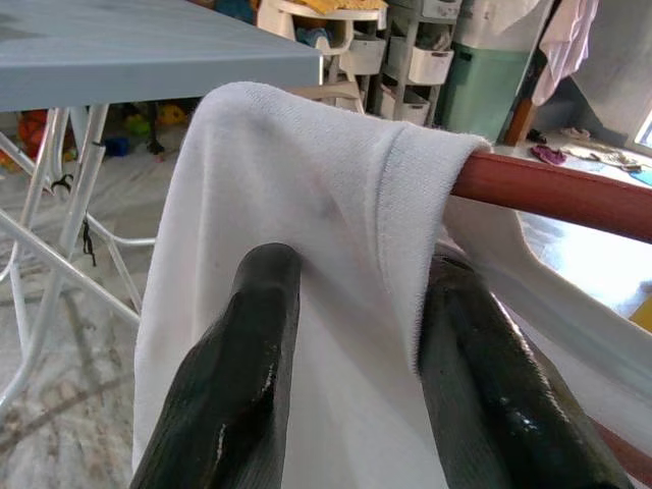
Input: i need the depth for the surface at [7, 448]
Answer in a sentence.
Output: The photo places the surface at [7, 448] at a depth of 79.3 cm.
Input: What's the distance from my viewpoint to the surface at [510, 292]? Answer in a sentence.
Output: The photo places the surface at [510, 292] at a depth of 8.9 cm.
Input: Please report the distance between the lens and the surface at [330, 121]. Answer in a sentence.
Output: From the viewpoint of this photo, the surface at [330, 121] is 8.5 cm away.
